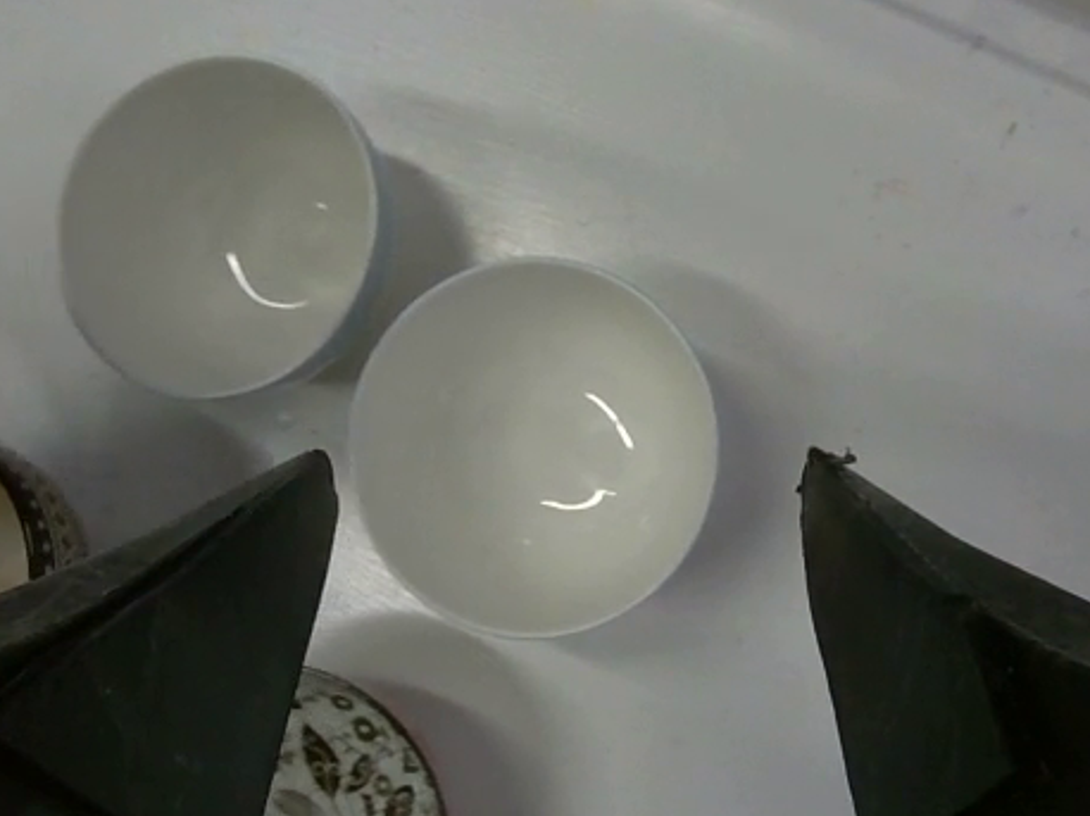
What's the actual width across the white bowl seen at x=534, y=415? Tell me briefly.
I'd say 4.6 inches.
